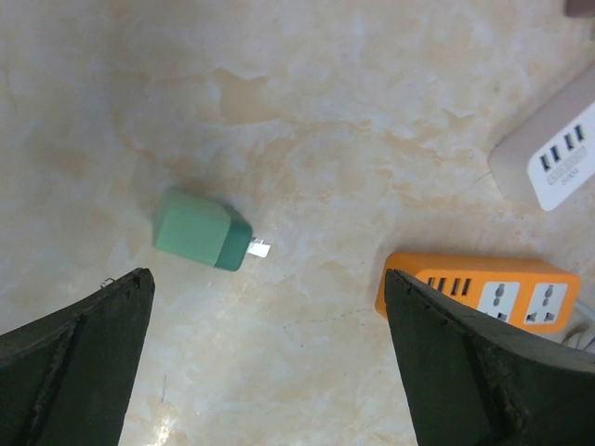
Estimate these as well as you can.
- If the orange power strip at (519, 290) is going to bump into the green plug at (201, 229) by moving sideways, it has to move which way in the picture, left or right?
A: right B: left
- B
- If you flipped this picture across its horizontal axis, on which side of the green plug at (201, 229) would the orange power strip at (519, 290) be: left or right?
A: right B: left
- A
